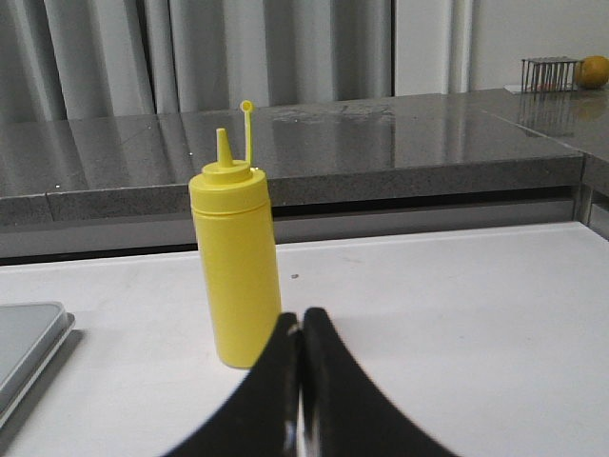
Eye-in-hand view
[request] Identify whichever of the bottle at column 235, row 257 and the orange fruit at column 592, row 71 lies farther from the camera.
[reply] The orange fruit is more distant.
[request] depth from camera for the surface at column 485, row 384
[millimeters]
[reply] 347 millimeters, roughly.
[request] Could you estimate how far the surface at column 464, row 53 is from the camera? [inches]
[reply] Approximately 41.3 inches.
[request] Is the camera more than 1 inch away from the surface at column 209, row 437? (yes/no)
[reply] yes
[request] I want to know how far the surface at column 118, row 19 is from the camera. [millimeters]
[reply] It's 1095 millimeters away.
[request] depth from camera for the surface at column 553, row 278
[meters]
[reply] Looks like 0.474 meters.
